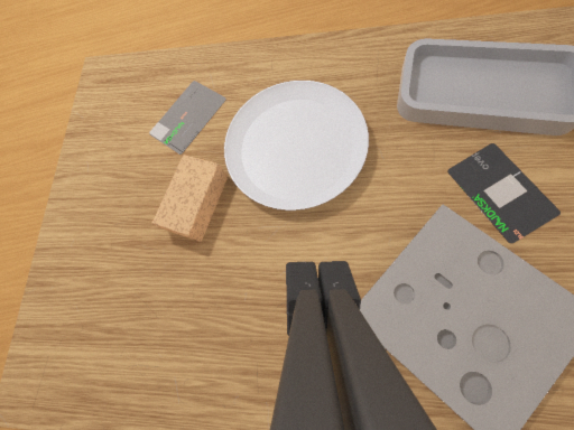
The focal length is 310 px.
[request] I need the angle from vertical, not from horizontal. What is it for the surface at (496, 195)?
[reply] ~90 deg.
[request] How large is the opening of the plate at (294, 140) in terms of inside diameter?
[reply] ~145 millimeters.
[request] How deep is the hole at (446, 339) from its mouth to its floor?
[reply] ~7 millimeters.
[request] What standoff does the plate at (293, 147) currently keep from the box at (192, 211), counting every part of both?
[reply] ~5 millimeters.
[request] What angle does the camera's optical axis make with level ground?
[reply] ~71 deg.
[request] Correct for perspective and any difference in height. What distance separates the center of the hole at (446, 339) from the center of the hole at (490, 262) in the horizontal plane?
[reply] ~75 millimeters.
